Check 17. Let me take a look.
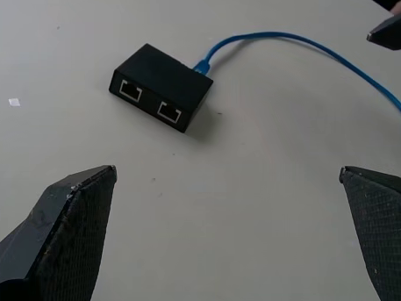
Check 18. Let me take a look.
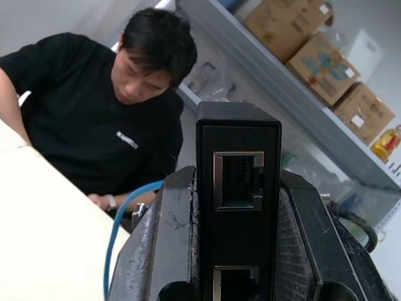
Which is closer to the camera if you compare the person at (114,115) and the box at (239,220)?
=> The box.
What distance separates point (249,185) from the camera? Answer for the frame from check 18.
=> 8.2 cm.
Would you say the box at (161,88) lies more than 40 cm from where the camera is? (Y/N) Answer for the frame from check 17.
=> N.
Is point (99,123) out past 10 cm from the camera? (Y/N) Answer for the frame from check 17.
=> Y.
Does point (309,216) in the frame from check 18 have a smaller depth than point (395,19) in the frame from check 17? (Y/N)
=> Y.
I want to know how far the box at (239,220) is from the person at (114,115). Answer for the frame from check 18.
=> 97.2 cm.
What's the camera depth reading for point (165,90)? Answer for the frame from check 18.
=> 96.6 cm.
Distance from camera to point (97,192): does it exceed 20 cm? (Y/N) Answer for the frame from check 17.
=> N.
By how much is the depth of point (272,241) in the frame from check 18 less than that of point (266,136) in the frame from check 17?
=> 17.2 cm.
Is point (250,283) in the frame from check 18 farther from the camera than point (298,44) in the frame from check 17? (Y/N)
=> N.
